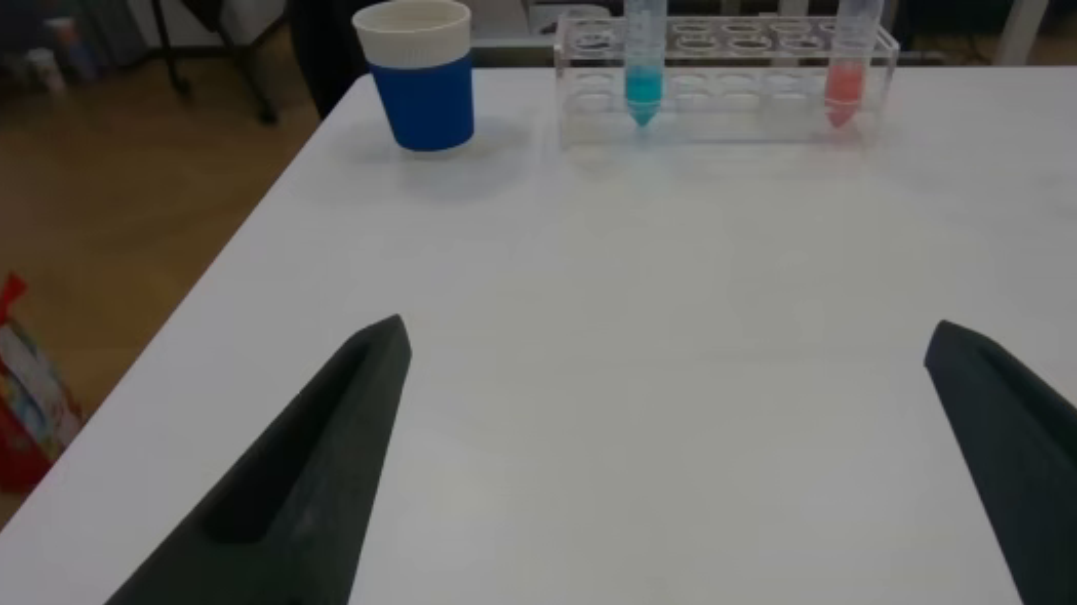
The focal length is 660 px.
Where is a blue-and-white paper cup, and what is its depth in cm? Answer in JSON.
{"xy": [415, 42], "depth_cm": 42.1}
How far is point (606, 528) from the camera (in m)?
0.261
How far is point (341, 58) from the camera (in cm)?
158.3
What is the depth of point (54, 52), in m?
2.511
